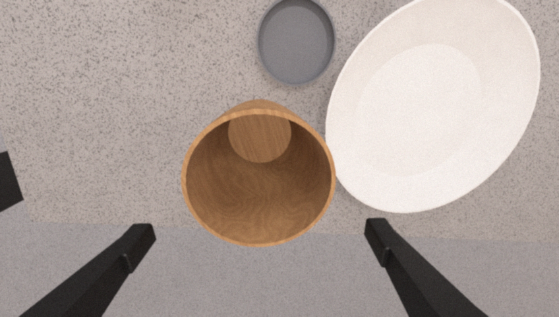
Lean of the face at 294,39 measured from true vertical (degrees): 90
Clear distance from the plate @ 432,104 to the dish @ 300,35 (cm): 1.7
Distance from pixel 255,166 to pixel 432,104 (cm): 21.9
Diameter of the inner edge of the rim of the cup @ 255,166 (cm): 8.7
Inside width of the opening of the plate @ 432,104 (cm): 23.2
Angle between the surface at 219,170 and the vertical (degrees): 4
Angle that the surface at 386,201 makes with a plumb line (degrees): 56
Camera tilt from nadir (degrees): 22
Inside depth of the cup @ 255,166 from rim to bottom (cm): 12.5
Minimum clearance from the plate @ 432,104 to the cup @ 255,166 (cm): 2.9
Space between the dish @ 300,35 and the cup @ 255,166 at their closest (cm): 2.0
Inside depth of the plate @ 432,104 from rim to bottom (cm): 2.3
